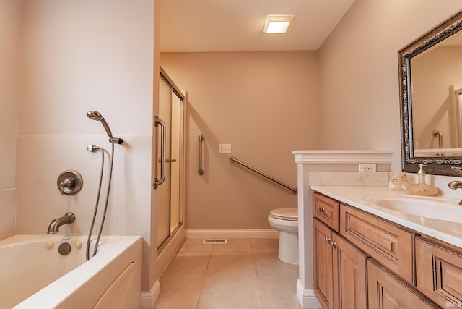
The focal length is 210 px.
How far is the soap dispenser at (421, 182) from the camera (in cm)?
109.0
